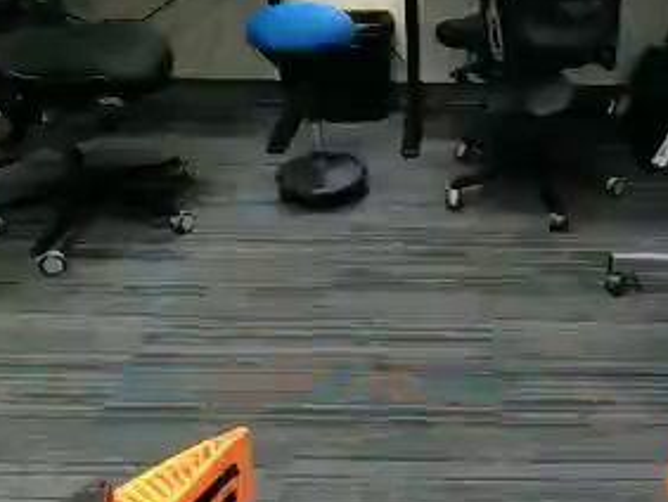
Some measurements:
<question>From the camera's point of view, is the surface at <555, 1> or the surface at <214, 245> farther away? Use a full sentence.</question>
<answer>Looking at the surface at <214, 245> and the surface at <555, 1>, the one further back is the surface at <214, 245>.</answer>
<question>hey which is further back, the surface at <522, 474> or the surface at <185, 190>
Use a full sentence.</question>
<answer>Seen from the camera, of the surface at <522, 474> and the surface at <185, 190> the further one is the surface at <185, 190>.</answer>
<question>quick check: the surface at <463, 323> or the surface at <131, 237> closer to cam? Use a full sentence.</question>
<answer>Comparing the surface at <463, 323> with the surface at <131, 237>, the nearer to the camera is the surface at <463, 323>.</answer>
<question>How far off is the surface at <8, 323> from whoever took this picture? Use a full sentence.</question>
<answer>In this image, the depth of the surface at <8, 323> is roughly 1.67 meters.</answer>
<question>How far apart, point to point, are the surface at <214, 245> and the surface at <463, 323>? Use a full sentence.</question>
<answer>The distance from the surface at <214, 245> to the surface at <463, 323> is 0.85 meters.</answer>
